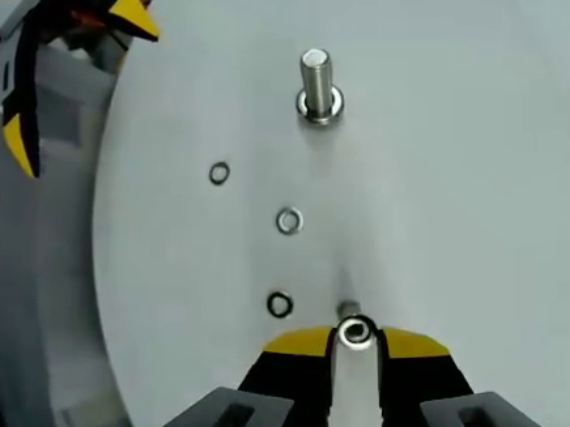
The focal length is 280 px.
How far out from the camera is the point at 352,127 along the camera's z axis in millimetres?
205

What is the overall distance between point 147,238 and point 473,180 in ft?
0.899

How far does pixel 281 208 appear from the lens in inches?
7.97

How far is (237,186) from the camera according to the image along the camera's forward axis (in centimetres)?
21.3

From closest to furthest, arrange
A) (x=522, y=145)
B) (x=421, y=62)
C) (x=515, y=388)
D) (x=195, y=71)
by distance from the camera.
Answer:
(x=515, y=388) < (x=522, y=145) < (x=421, y=62) < (x=195, y=71)

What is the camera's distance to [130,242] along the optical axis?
0.735 ft

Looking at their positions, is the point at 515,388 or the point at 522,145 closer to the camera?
the point at 515,388

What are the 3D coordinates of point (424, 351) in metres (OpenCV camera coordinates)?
(0.045, 0.048, 0.077)

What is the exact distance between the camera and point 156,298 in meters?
0.209

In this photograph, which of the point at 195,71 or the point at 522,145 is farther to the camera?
the point at 195,71

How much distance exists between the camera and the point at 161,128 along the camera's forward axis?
0.241 metres

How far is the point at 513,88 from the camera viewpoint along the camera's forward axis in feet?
0.607

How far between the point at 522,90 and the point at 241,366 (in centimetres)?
36.2

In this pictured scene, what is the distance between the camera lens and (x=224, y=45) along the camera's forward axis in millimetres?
251

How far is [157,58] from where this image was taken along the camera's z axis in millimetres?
270

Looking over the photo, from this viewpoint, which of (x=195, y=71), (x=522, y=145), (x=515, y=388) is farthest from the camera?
(x=195, y=71)

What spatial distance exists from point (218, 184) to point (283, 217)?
59 millimetres

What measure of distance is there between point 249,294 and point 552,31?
50.9 cm

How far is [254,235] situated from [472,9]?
0.360 meters

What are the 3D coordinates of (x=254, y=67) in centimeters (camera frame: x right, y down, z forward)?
(-3.5, -13.6, 23.5)

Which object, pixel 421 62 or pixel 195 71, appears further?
pixel 195 71

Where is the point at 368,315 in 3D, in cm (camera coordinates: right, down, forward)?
(5.5, 7.1, 17.6)

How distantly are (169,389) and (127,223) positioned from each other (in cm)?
15.0
